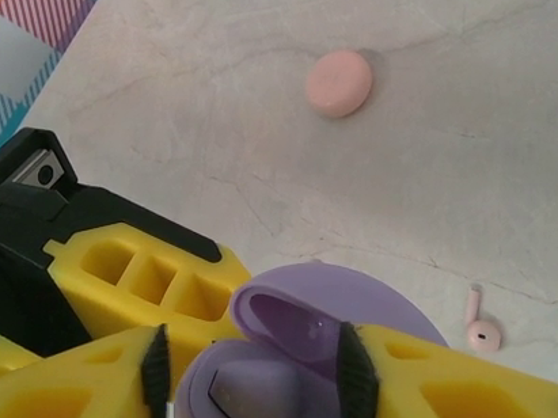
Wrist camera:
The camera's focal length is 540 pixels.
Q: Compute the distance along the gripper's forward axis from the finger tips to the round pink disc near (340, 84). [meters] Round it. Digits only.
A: 0.28
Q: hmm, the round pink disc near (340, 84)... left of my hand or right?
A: right
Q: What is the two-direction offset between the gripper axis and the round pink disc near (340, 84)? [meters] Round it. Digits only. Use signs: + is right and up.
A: 0.06, -0.05
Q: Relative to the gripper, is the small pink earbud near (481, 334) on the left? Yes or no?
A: No
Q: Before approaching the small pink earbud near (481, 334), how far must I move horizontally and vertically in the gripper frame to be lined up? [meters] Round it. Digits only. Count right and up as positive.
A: 0.12, -0.13
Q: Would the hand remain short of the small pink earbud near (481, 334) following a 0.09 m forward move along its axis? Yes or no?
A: Yes
